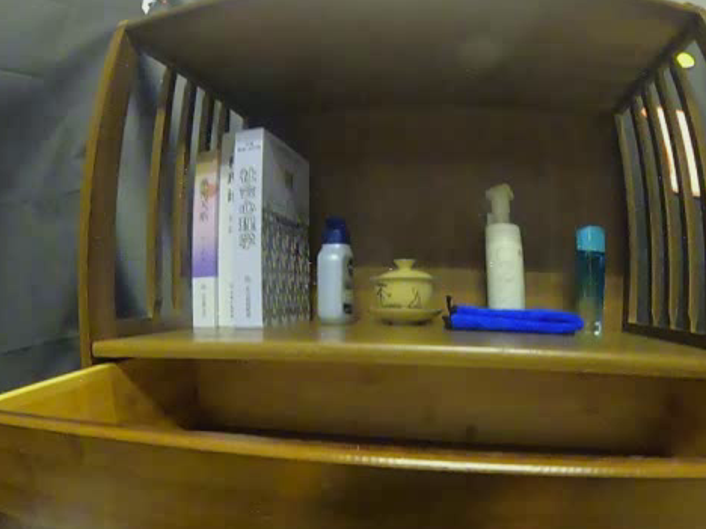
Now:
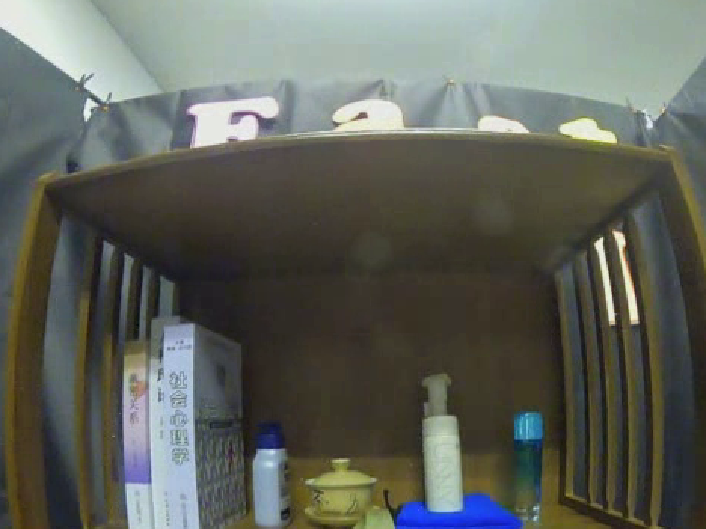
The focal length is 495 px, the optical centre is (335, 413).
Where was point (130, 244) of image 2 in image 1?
[202, 78]
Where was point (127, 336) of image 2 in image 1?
[199, 151]
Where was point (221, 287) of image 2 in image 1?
[288, 117]
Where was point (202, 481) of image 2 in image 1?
[268, 267]
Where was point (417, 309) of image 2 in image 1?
[482, 138]
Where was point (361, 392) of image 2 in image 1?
[428, 210]
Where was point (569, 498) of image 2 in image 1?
[632, 323]
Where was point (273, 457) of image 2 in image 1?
[338, 251]
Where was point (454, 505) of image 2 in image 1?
[515, 305]
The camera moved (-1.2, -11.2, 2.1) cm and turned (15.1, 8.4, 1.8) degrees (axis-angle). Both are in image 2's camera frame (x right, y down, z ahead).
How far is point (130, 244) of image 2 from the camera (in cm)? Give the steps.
Match in image 1: (202, 78)
Lens distortion: too large to triangulate
Estimated depth: about 49.5 cm
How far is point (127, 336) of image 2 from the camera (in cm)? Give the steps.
Match in image 1: (199, 151)
Lens distortion: too large to triangulate
Estimated depth: about 50.7 cm
